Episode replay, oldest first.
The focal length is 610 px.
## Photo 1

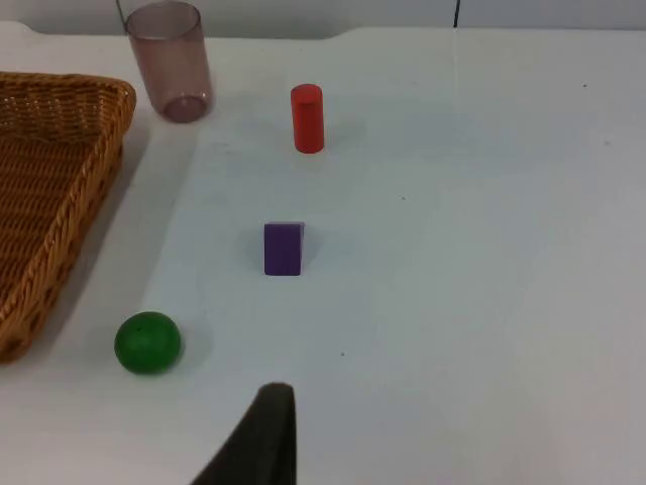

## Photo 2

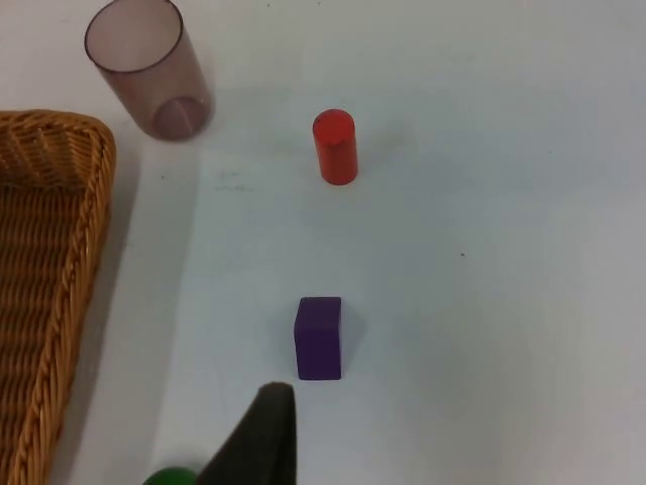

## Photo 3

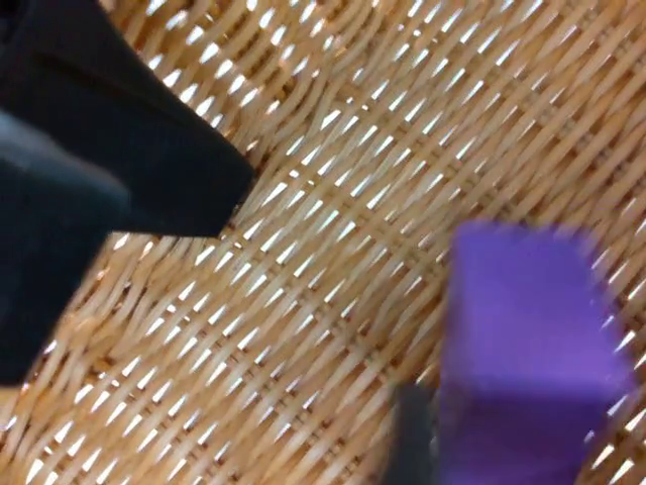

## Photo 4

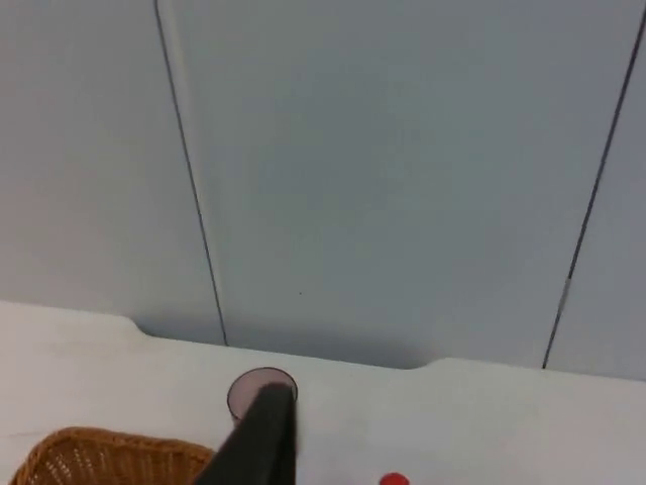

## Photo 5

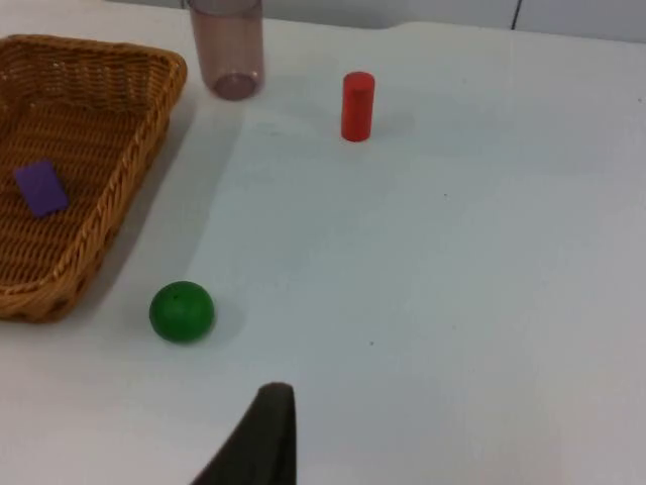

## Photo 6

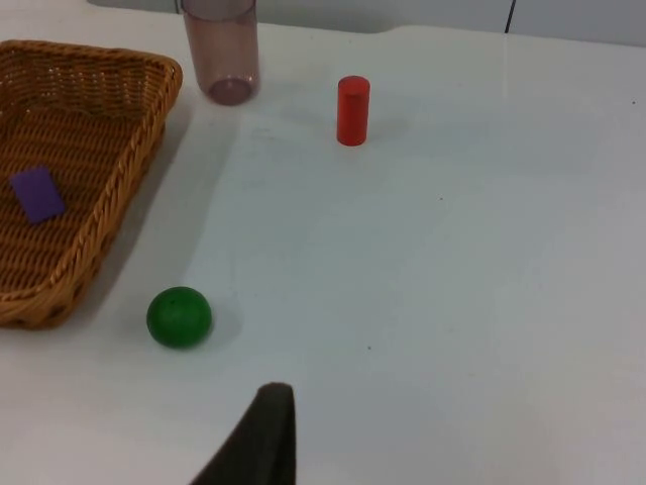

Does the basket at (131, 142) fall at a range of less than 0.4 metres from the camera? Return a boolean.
False
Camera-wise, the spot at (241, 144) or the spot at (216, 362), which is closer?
The spot at (216, 362).
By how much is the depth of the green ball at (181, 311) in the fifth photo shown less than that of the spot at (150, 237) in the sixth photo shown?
0.094 metres.
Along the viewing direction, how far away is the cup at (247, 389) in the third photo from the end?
About 0.632 metres.
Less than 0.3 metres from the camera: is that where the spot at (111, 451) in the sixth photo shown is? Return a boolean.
False
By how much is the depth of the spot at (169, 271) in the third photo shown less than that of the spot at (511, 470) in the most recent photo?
0.216 metres.
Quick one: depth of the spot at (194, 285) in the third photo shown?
About 0.171 metres.
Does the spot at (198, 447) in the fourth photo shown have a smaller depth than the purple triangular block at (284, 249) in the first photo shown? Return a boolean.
False
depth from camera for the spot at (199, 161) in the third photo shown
About 0.145 metres.
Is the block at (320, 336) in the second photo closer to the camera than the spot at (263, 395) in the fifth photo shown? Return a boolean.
False
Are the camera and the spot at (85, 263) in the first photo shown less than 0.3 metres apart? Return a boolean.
False
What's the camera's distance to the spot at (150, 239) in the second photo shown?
About 0.474 metres.
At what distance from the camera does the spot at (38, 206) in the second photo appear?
About 0.486 metres.
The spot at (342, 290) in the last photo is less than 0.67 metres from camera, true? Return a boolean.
True
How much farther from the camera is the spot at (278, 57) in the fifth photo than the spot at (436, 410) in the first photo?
0.271 metres.
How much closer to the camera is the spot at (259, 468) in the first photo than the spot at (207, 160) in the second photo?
0.416 metres.
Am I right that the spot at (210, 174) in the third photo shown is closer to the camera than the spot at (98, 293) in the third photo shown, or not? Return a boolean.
True
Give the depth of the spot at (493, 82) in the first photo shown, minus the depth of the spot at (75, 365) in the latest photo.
0.235 metres.
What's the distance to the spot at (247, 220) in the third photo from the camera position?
About 0.169 metres.
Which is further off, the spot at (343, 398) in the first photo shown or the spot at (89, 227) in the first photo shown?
The spot at (89, 227) in the first photo shown.
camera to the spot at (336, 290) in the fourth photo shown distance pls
About 0.734 metres.
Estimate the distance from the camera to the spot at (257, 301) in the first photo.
About 0.481 metres.
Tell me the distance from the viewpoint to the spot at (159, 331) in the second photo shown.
About 0.442 metres.
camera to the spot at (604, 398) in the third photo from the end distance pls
About 0.711 metres.
